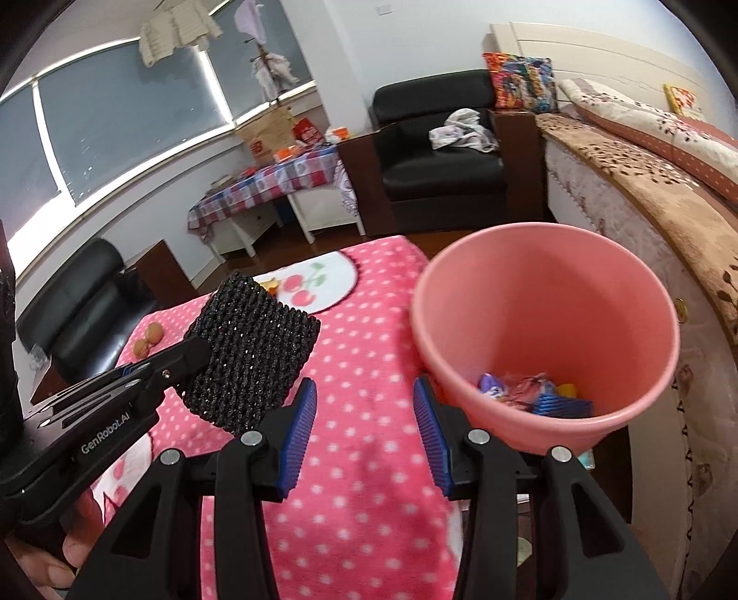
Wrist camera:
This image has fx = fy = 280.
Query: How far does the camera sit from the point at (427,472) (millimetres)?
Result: Roughly 145 millimetres.
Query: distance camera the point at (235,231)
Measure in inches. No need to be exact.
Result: Around 69 inches.
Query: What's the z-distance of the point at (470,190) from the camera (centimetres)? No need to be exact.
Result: It's roughly 107 centimetres from the lens.
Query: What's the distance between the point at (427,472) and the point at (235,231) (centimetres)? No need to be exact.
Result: About 198 centimetres, straight-line.
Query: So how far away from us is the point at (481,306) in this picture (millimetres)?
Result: The point at (481,306) sits about 284 millimetres away.
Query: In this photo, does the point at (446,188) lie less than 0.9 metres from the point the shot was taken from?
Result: no
